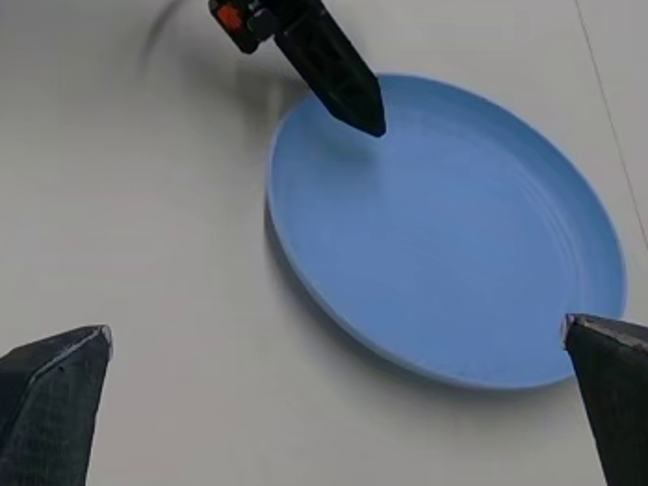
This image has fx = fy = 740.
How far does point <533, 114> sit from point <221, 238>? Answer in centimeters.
23.3 centimeters
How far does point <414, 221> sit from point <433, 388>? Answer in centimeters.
9.0 centimeters
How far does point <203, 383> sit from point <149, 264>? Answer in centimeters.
5.9 centimeters
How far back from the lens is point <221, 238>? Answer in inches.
12.9 inches
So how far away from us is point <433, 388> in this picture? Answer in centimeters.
31.7 centimeters
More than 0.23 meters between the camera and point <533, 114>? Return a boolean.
True
